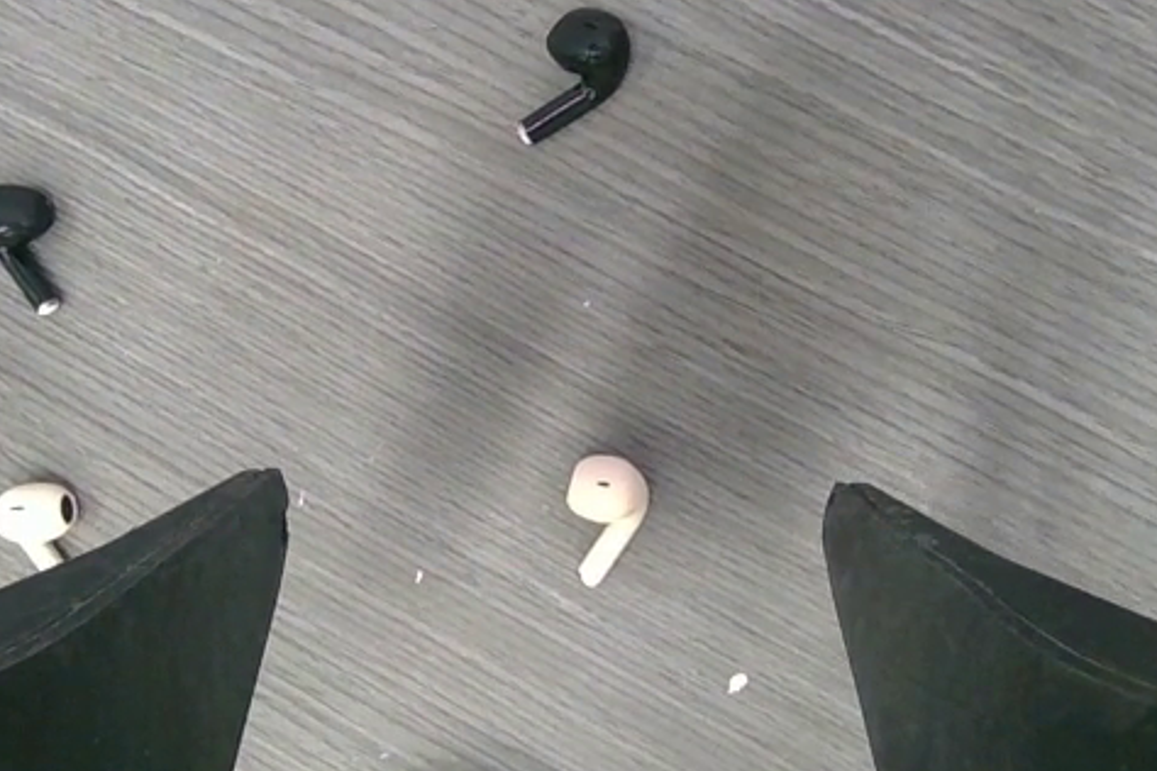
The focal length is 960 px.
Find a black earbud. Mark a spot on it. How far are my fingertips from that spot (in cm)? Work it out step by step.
Where the fingertips would meet: pixel (549, 507), depth ≈ 14.9 cm
Black earbud: pixel (8, 215), depth ≈ 22.3 cm
Ahead = object depth - fingertip depth = 22.3 - 14.9 = 7.4 cm
Right of the fingertips ≈ -12.9 cm
Down from the fingertips ≈ -5.9 cm
Distance = √(ahead² + right² + down²) = √(7.4² + (-12.9)² + (-5.9)²) = 16.0 cm
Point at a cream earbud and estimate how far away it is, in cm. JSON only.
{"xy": [609, 491], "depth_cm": 21.2}
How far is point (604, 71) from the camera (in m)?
0.199
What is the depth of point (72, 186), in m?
0.230
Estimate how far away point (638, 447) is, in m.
0.220
